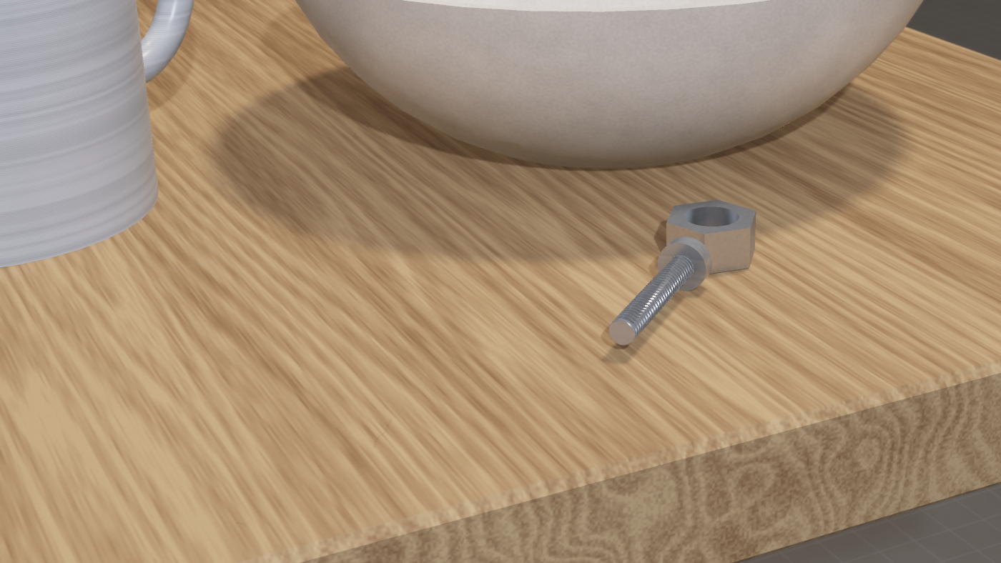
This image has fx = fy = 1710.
How far does the bolt at pixel (673, 276) lie from the point of view of this shot? Use millimetres. Format: JSON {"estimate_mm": 369}
How far does the point at (156, 43) lie from the point of view of this shot? Use millimetres. Format: JSON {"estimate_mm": 474}
How far does the point at (181, 3) lie from the point of view of this shot? Use millimetres. Format: JSON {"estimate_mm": 477}
